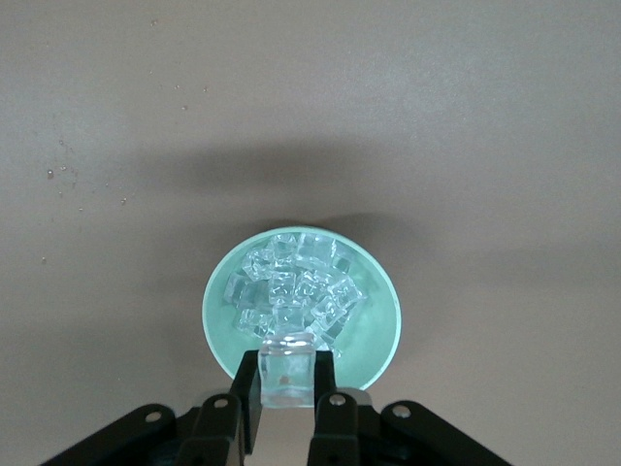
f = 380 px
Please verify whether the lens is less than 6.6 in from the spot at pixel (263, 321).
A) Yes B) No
B)
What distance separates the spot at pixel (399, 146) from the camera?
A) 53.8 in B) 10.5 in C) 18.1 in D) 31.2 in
B)
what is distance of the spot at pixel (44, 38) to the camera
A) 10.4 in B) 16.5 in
A)
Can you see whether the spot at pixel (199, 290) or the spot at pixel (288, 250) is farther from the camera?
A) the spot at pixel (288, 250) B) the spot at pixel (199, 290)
B)
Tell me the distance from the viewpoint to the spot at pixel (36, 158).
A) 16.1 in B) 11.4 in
B)
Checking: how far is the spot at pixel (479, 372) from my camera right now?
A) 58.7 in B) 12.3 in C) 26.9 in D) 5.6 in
B)
